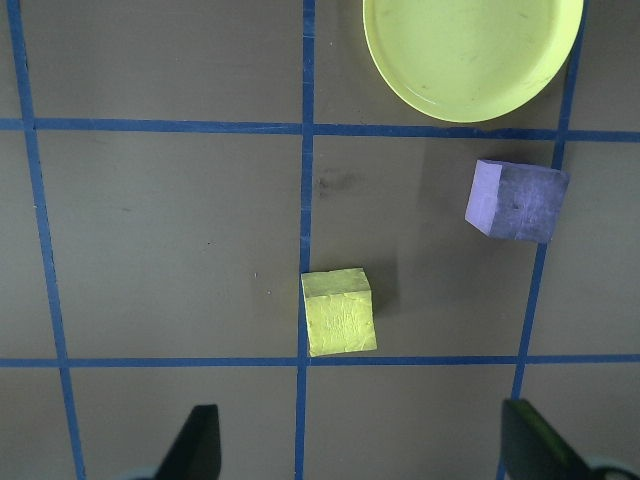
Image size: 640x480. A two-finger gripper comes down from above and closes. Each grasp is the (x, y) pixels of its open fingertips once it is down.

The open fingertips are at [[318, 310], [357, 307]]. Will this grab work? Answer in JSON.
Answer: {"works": false, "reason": "too_narrow"}

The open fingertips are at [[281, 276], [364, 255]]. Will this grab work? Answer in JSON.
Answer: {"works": false, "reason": "slips"}

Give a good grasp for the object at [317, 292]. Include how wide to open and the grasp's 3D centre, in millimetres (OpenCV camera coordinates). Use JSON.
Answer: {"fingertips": [[295, 314], [379, 304]], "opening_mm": 80, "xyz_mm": [13, 66, 436]}

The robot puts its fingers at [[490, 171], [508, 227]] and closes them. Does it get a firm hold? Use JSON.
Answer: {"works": false, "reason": "too_narrow"}

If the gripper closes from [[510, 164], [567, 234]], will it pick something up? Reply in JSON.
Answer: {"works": false, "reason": "finger_hits_object"}

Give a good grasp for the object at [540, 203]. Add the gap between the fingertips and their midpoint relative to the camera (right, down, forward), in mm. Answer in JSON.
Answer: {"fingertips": [[496, 245], [532, 149]], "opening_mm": 90, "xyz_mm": [170, -36, 413]}

